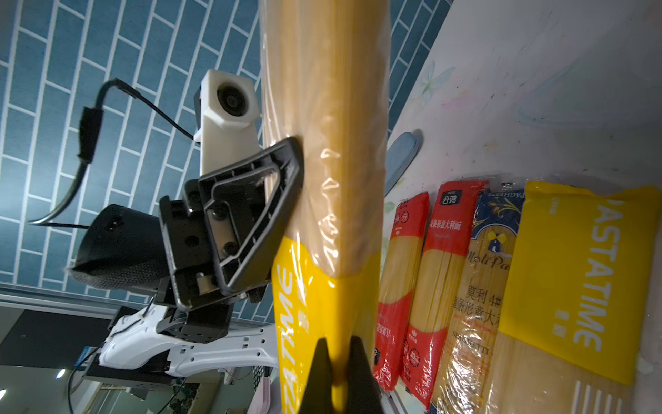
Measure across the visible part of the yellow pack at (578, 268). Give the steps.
True size: about 14.4 cm
Endpoints: (565, 360), (590, 191)
Size in pixels = sqrt((590 - 565)^2 + (360 - 191)^2) = 171 px
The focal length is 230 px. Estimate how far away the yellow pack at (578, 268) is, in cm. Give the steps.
Distance from the camera = focal length * true size / size in pixels = 230 * 14.4 / 171 = 19.4 cm
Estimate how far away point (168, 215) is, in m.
0.125
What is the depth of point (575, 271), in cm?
21.0
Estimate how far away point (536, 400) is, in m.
0.206
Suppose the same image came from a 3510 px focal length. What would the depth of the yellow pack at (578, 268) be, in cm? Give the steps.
Distance from the camera = focal length * true size / size in pixels = 3510 * 14.4 / 171 = 295.6 cm
